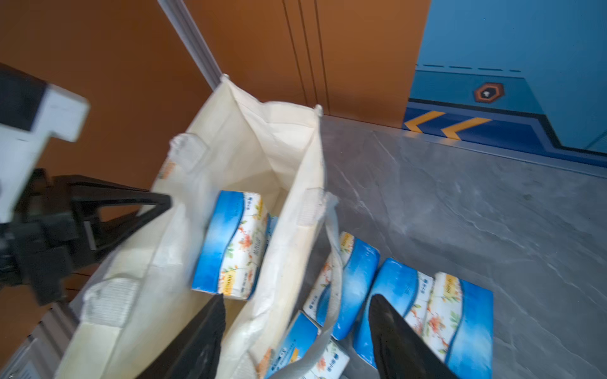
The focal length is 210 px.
Prompt: Is the spot at pixel (129, 53) out past 80 cm from the camera?
Response: no

Prompt: Range to the spot at pixel (298, 57), in centimeters? Digits only.
Response: 53.4

Prompt: Between the spot at pixel (250, 176) and the spot at pixel (445, 114), which is nearer the lens?
Response: spot at pixel (250, 176)

Prompt: How far does the camera sit from the spot at pixel (545, 295), in centimeters? Digits only.
Response: 33.3

Prompt: For this image, is the spot at pixel (359, 304) less than 50 cm away from the camera?
Response: yes

Prompt: Measure the straight-line distance from the spot at pixel (548, 290) to the spot at pixel (545, 295). Give it in centimeters. Digits only.
Response: 0.9

Prompt: I'd like to know the distance between the spot at pixel (129, 53) and the spot at pixel (250, 176). Give it in centimeters. Digits only.
Response: 46.7

